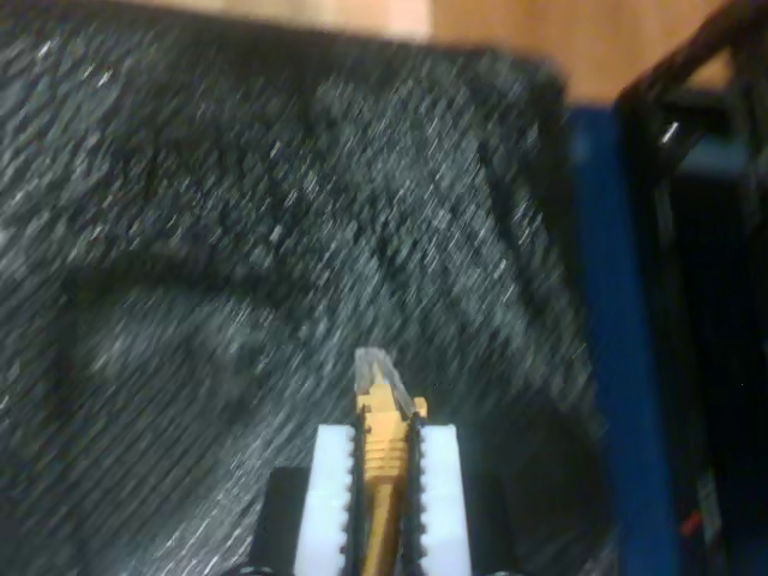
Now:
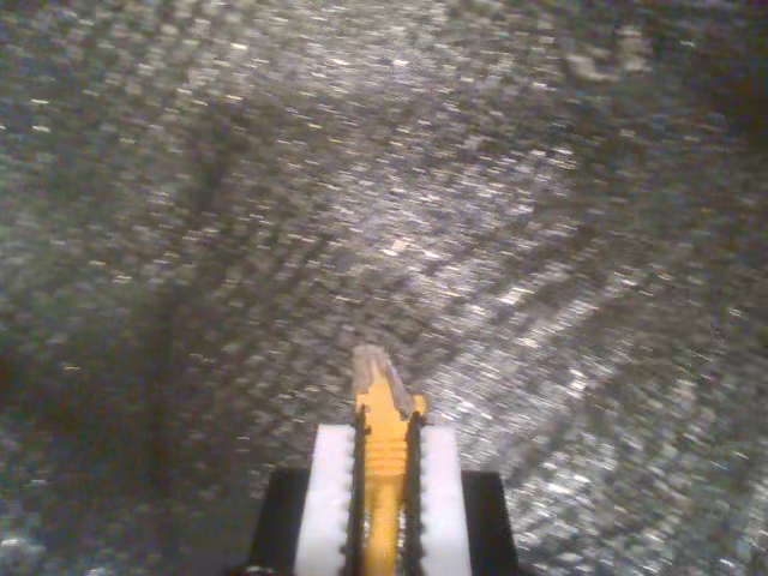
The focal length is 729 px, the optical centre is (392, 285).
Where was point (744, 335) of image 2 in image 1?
out of view
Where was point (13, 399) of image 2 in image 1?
out of view
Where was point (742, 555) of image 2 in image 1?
out of view
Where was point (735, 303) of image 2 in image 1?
out of view
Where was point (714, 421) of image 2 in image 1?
out of view
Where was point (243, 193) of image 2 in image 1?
[142, 558]
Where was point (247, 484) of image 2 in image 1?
out of view
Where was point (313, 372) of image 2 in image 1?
out of view
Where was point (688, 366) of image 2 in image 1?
out of view
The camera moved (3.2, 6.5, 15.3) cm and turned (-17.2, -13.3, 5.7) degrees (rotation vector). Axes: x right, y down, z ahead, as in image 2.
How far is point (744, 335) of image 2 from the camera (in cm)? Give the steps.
In image 1: out of view, so can't triangulate
Estimated depth: about 31.1 cm
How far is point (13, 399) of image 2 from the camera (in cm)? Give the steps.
In image 1: out of view, so can't triangulate
Estimated depth: about 29.7 cm
